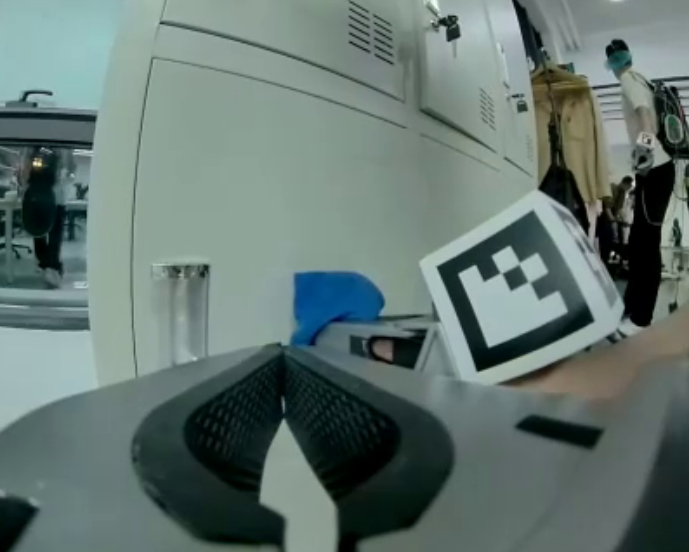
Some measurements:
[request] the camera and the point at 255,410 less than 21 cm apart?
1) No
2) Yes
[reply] 2
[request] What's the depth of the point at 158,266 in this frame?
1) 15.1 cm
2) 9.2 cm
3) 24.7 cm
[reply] 1
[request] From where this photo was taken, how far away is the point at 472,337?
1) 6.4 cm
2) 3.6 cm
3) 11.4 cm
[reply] 3
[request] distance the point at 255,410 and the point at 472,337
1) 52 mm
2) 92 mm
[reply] 2
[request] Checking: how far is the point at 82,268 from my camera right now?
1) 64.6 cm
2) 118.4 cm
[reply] 1
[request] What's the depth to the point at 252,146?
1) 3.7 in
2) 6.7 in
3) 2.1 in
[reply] 2
